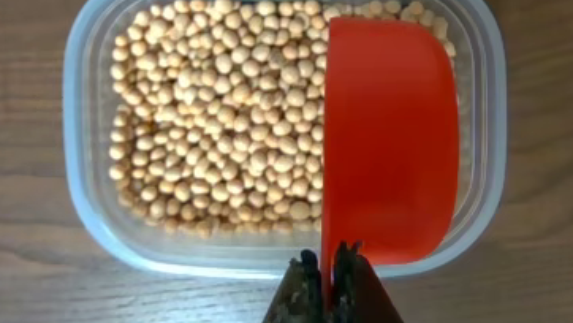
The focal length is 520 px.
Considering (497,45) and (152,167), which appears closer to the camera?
(497,45)

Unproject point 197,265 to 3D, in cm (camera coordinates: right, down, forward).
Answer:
(-3.2, 3.7, 19.3)

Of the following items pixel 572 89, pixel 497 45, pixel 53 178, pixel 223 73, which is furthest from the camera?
pixel 53 178

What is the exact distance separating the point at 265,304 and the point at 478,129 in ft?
0.477

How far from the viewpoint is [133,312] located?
0.277 meters

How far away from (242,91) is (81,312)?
0.159 m

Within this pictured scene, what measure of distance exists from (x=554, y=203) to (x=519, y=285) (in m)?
0.046

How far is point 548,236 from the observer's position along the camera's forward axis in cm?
25.8

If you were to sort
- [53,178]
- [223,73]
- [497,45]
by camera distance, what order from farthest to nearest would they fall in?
1. [53,178]
2. [223,73]
3. [497,45]

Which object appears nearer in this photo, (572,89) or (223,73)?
(223,73)

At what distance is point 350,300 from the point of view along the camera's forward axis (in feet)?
0.254

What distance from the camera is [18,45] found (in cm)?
25.9

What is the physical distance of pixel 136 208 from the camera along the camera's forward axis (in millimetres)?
204

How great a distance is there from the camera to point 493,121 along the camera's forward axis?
0.600ft

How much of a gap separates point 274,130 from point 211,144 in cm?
2.7

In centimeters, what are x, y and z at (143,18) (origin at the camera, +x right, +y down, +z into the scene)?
(-5.5, -5.5, 19.5)

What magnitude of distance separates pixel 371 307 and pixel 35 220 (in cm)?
24.3

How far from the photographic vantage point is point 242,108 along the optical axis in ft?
0.666

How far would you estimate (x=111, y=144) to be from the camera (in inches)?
7.95

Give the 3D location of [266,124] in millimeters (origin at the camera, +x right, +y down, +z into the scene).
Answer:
(-8, -15, 204)

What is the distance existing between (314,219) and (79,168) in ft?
0.299

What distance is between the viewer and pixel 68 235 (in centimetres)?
27.2

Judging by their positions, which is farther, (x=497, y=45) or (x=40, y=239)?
(x=40, y=239)
